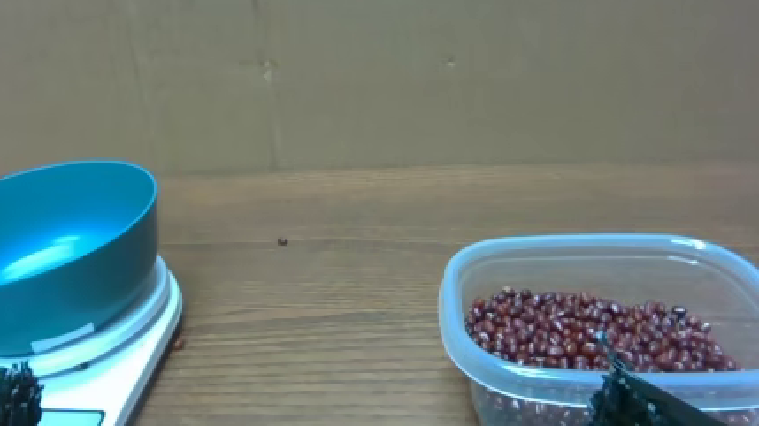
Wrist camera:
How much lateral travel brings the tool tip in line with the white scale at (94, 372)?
That's 13.7 cm to the left.
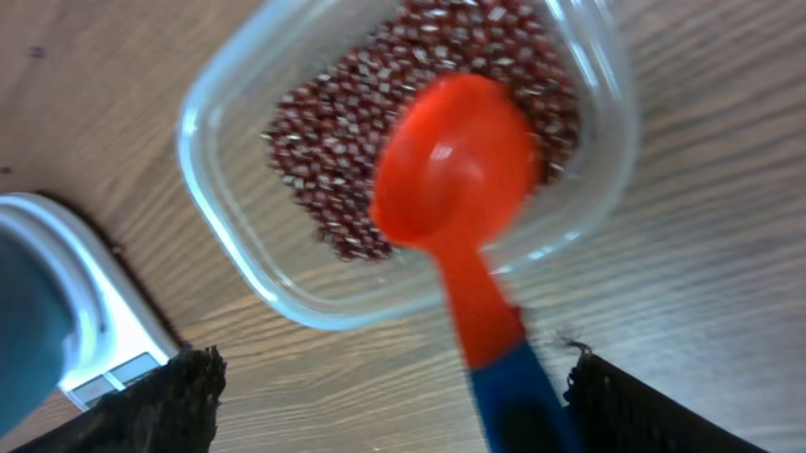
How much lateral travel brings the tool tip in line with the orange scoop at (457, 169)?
That's 1.9 cm to the right.
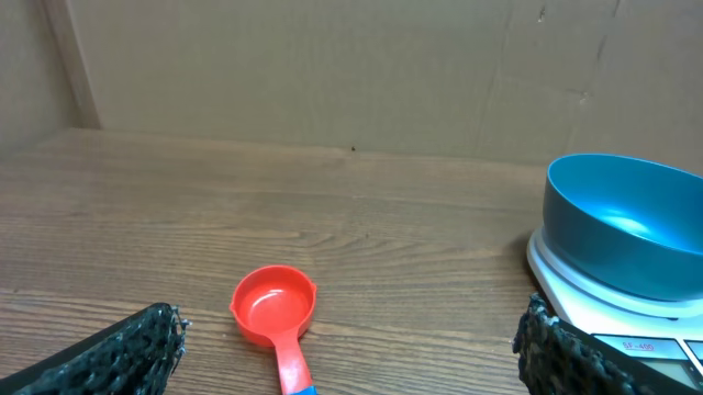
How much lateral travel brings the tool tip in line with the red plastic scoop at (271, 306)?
That's 6.7 cm to the left.
